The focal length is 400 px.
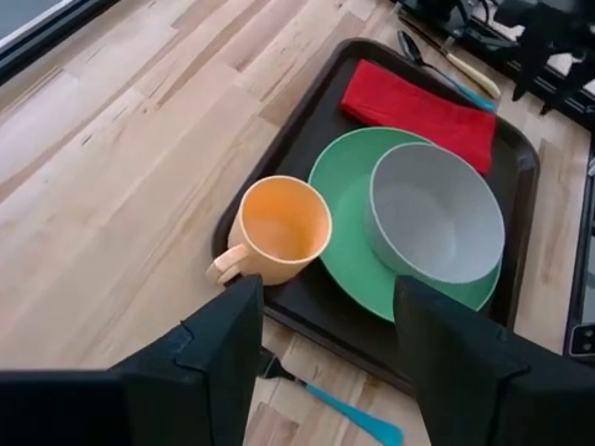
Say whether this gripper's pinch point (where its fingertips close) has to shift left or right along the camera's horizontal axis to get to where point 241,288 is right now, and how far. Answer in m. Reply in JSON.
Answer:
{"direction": "left", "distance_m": 0.023}

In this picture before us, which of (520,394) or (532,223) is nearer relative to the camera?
(520,394)

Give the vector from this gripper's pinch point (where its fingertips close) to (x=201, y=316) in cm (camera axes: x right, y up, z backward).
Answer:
(-2.9, 0.2, 3.1)

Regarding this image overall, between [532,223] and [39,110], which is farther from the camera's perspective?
[532,223]

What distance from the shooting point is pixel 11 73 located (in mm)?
431

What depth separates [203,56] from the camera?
1.731 feet

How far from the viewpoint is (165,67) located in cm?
50.1

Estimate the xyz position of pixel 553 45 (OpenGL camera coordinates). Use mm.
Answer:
(296, 206, -461)

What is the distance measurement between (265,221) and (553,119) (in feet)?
1.933

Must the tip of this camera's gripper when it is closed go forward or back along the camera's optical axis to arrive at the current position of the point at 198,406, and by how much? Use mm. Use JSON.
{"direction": "back", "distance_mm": 51}

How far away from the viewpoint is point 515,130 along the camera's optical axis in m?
0.624

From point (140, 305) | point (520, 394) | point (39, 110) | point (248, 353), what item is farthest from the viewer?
point (39, 110)

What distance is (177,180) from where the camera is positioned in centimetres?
44.4

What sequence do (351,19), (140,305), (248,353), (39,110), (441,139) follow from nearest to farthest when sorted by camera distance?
(248,353)
(140,305)
(39,110)
(441,139)
(351,19)

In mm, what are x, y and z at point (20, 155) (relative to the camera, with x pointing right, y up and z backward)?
(-280, 68, -403)

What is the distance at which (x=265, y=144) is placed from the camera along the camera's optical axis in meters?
0.500

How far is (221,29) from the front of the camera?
1.827 ft

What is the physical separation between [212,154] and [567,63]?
0.728 metres

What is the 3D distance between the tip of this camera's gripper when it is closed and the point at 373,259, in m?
0.371

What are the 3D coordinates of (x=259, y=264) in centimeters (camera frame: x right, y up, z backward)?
(-3.4, -3.7, -36.0)

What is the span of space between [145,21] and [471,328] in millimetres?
578

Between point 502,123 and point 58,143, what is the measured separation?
61.5 cm

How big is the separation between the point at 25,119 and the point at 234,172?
22.5 centimetres

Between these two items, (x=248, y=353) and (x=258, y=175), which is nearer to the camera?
(x=248, y=353)

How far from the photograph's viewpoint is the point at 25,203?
1.264 feet

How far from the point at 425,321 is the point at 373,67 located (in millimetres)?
582

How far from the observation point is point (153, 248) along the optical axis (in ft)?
1.329
